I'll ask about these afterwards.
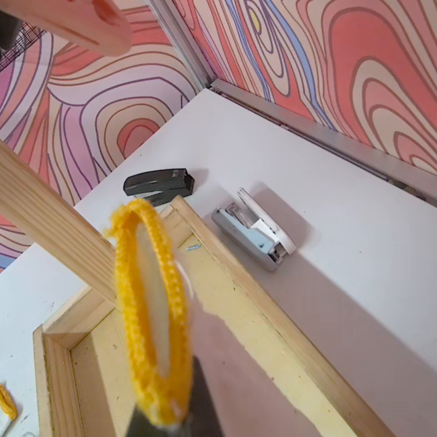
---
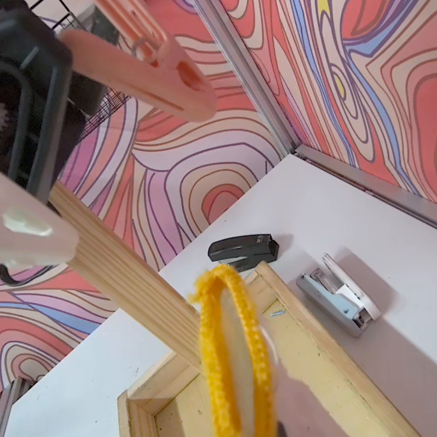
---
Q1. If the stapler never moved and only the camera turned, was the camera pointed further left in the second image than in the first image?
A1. yes

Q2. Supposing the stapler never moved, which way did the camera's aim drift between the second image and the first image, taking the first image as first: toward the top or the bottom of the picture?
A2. the top

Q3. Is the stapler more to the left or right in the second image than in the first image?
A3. right

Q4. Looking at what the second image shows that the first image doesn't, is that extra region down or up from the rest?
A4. up

